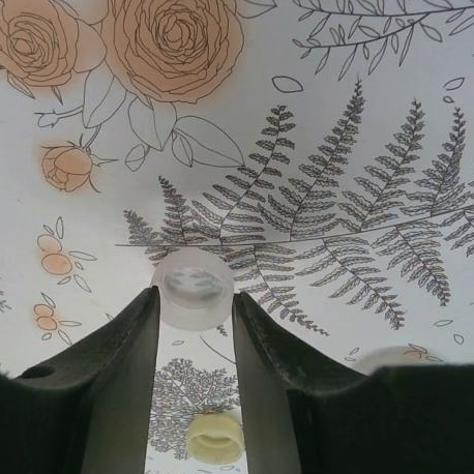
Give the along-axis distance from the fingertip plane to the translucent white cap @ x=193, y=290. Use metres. Around 0.010 m.
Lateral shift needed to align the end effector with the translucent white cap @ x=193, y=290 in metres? Left 0.001 m.
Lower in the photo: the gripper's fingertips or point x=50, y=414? Point x=50, y=414.
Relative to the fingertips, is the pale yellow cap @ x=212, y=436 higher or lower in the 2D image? Lower.
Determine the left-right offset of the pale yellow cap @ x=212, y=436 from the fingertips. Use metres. Right 0.009 m.
